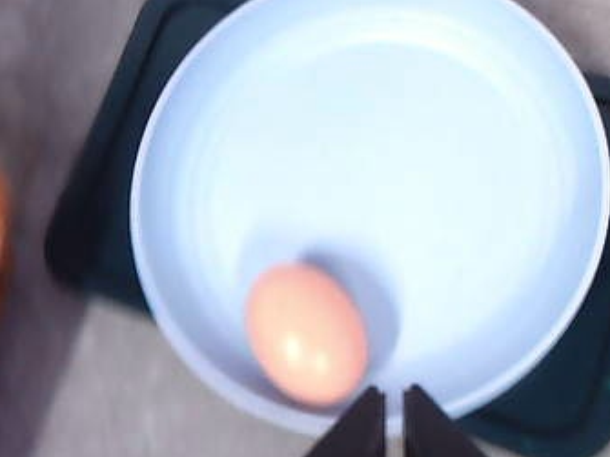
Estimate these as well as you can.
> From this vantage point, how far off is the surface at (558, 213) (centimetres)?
32.7 centimetres.
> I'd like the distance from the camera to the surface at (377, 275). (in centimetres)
35.1 centimetres.
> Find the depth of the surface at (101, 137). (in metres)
0.399 metres.
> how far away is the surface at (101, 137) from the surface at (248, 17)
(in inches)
3.6 inches.
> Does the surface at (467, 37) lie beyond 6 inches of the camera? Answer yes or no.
Yes.
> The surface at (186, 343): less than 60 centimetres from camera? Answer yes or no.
Yes.
